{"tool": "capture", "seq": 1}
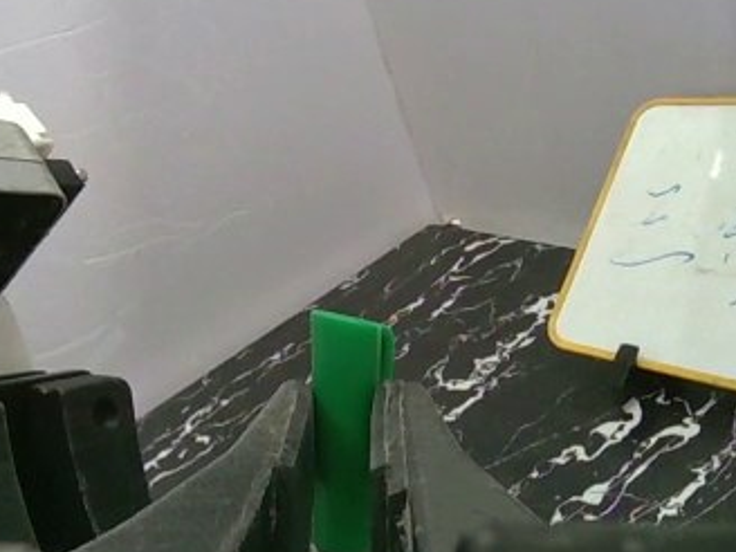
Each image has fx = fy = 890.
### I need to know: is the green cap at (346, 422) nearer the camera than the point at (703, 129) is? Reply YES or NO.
YES

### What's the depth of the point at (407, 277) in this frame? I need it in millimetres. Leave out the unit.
875

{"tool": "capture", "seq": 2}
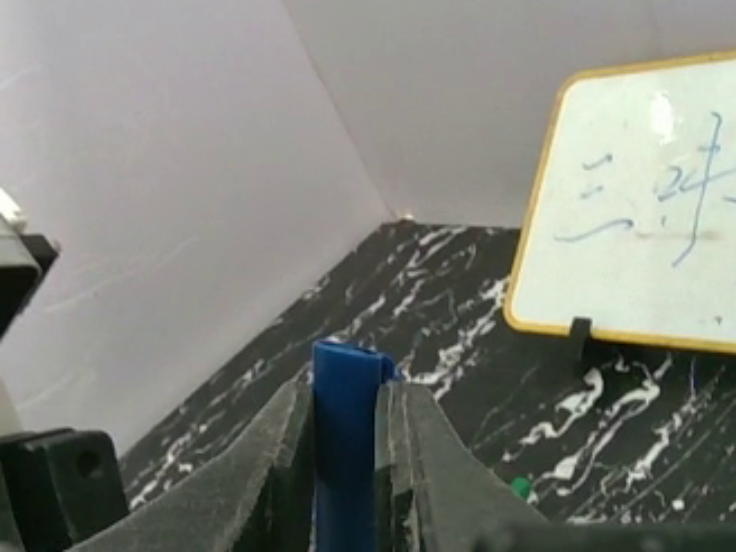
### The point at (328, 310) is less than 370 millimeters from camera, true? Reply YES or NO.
NO

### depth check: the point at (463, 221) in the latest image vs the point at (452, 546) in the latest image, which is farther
point at (463, 221) in the latest image

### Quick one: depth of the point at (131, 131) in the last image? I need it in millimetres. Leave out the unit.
826

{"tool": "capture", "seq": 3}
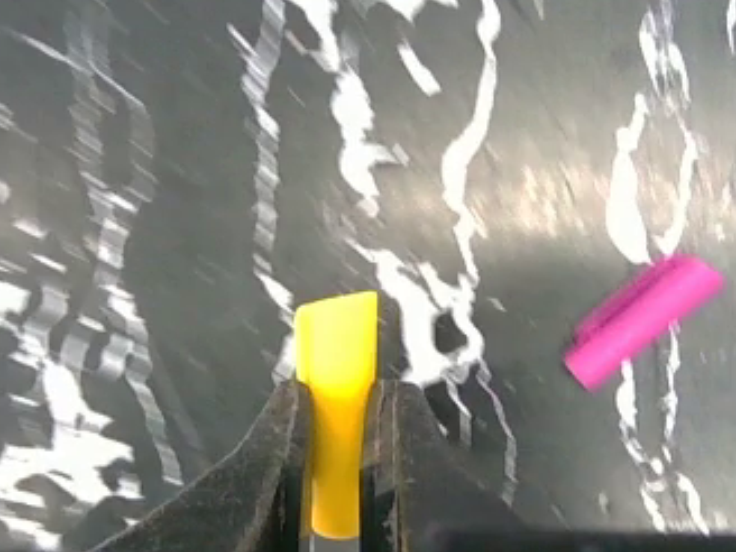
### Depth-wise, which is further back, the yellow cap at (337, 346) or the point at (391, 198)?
point at (391, 198)

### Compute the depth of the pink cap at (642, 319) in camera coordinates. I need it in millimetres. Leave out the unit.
211

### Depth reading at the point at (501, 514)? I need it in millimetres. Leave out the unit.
87

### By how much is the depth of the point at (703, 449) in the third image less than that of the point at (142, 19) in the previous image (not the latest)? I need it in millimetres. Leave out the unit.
605

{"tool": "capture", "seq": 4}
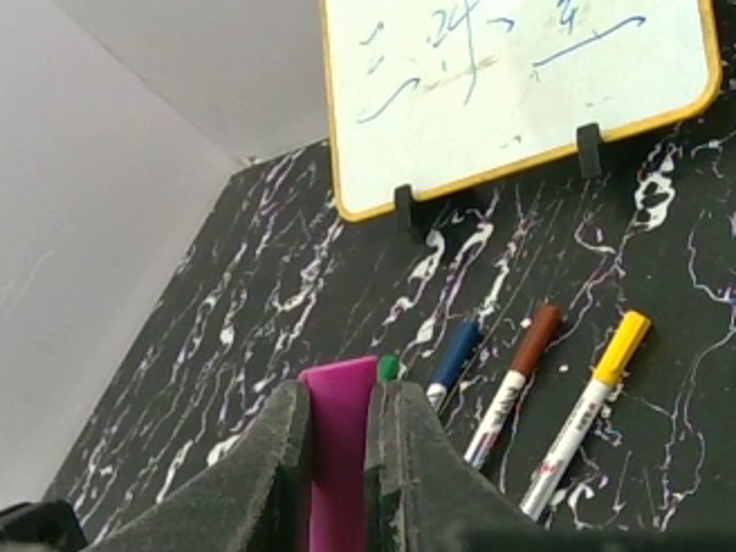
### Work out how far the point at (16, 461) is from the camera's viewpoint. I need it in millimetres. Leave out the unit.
820

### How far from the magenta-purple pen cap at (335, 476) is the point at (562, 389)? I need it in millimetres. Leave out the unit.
324

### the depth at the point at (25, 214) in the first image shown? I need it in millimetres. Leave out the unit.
190

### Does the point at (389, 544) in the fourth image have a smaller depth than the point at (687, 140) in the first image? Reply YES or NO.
YES

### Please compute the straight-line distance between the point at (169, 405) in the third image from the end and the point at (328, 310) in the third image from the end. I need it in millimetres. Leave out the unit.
177

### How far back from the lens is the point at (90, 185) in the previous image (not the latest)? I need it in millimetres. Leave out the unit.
247

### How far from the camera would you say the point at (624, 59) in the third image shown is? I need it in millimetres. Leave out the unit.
221

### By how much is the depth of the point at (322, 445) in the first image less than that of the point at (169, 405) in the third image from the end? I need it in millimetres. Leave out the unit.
702

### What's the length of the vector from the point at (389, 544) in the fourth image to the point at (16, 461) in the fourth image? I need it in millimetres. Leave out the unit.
818

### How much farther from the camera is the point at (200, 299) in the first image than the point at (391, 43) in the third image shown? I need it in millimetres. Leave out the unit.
622

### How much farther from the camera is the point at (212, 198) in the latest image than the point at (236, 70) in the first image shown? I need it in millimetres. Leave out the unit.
151

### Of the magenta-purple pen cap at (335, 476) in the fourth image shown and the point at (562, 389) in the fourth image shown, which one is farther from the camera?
point at (562, 389) in the fourth image shown

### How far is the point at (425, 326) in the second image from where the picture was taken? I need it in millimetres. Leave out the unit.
758

